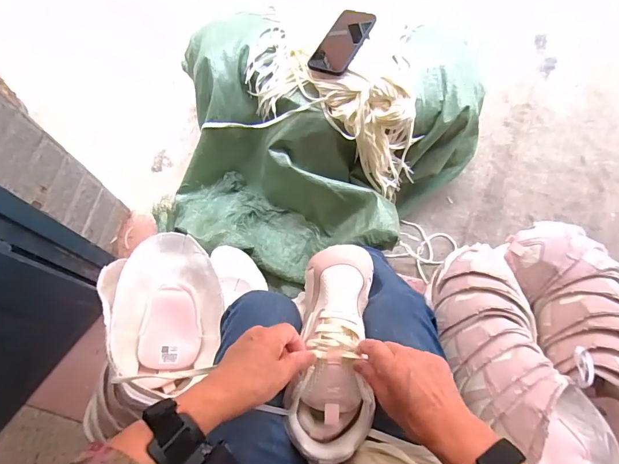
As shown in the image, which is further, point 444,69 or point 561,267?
point 444,69

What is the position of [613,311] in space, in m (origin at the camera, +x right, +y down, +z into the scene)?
(0.502, 0.131, 0.628)

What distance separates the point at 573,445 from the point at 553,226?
1.192 feet

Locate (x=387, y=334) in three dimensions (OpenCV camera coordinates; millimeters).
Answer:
(94, 125, 462)

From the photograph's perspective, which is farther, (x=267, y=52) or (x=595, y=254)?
(x=267, y=52)

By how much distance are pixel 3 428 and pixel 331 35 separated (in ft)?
3.522

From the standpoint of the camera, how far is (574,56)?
51.18 inches

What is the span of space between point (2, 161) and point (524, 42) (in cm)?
149.6

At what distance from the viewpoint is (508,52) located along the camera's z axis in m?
1.285

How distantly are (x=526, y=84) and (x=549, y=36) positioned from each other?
0.752 ft

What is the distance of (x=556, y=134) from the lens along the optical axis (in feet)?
3.767

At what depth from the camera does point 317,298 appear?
0.475 meters

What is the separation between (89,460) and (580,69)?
1631 millimetres

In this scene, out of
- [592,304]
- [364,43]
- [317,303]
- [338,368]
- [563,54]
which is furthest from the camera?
[563,54]

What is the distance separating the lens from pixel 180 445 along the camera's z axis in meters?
0.289

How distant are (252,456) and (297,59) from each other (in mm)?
734

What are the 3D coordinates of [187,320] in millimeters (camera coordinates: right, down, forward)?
(-179, 130, 562)

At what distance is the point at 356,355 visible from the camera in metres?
0.428

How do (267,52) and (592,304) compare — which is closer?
(592,304)

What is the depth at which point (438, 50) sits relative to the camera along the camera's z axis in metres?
0.819

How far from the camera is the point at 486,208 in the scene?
1028 millimetres

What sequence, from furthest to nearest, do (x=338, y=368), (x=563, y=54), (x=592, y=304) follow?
(x=563, y=54) > (x=592, y=304) > (x=338, y=368)

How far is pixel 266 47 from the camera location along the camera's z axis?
2.773ft
